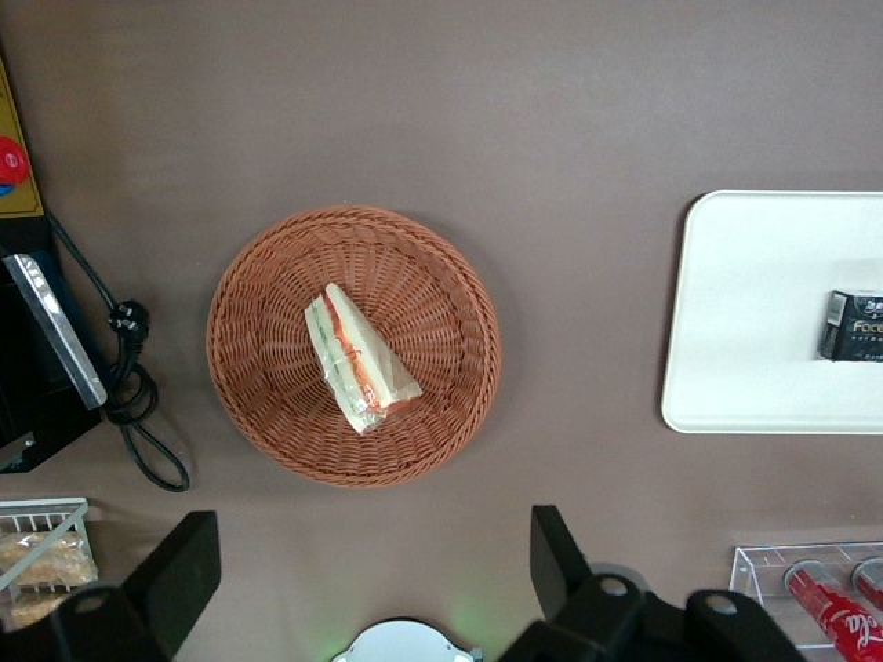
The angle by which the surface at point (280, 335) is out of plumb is 87 deg.
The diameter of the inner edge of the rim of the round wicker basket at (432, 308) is 272 millimeters.
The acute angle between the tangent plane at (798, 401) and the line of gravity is 90 deg.
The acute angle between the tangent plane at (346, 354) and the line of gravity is 50 deg.
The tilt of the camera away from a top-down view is 16 deg.
